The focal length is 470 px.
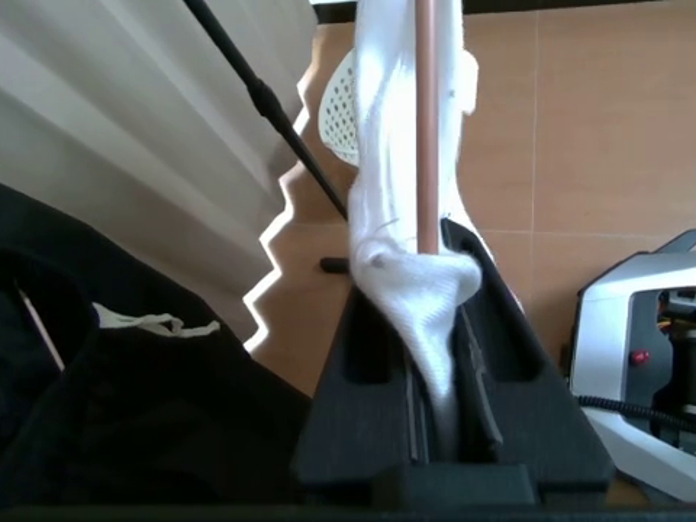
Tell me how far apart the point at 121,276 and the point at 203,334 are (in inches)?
4.99

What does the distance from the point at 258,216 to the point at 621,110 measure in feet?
3.67

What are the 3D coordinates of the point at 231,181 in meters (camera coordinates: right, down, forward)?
(-0.306, -0.211, 1.283)

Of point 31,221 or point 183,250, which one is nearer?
point 31,221

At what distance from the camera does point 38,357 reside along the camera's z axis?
398 mm

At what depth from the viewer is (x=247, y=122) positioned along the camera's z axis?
1303mm

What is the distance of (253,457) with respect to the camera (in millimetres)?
451

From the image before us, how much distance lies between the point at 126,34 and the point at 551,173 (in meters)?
1.11

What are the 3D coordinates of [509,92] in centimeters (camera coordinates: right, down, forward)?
(52.5, -54.9, 149.0)

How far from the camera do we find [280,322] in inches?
59.27

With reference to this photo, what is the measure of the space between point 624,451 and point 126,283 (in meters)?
0.90

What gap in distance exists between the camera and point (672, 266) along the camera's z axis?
95.0 cm

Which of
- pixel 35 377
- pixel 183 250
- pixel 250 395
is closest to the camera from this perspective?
pixel 35 377

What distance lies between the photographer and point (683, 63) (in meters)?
1.30

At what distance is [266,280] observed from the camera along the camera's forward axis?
61.42 inches

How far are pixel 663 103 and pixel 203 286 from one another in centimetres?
137.8

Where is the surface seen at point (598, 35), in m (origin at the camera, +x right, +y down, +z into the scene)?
(0.792, -0.716, 1.428)

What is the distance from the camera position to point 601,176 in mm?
1291

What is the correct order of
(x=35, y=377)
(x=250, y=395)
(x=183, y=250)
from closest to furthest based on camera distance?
(x=35, y=377) → (x=250, y=395) → (x=183, y=250)

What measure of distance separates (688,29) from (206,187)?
145.9 centimetres

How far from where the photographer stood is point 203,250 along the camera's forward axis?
1.23m

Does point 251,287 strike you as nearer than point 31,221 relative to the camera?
No

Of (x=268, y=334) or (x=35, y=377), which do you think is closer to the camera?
(x=35, y=377)
